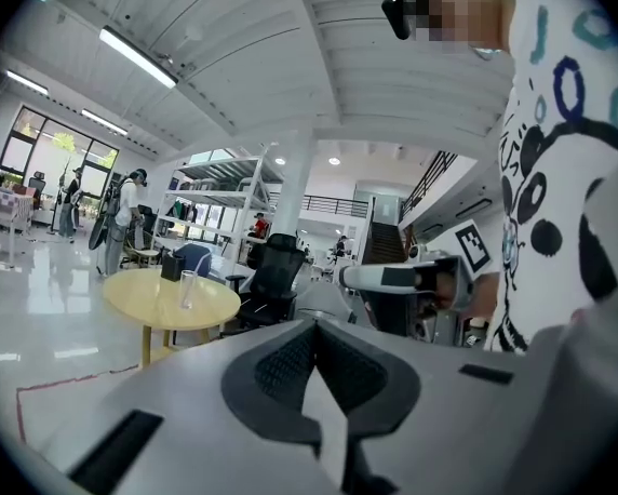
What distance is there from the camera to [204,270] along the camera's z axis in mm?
1435

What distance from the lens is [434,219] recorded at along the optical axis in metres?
4.268

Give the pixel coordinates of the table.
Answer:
(157, 304)

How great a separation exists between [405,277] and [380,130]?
2.279 metres

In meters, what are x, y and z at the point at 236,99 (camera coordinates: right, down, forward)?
(-1.103, -2.179, 1.780)

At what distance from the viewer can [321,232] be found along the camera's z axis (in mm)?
8380

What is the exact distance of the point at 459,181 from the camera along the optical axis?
6.540 ft

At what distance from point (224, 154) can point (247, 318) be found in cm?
702.2

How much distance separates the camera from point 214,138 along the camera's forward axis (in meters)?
2.657

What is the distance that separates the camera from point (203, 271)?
1.433 meters

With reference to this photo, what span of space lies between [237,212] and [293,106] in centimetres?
686.0

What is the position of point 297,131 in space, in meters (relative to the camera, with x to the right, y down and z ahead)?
(-0.165, -1.618, 1.963)

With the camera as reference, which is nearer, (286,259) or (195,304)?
(195,304)

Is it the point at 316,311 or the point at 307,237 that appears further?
the point at 307,237

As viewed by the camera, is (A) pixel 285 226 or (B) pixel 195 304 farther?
(A) pixel 285 226

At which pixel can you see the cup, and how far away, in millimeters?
(187,289), 511 millimeters

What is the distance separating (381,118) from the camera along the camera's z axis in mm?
1668

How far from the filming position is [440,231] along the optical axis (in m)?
4.410

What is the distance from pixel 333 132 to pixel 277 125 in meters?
0.937
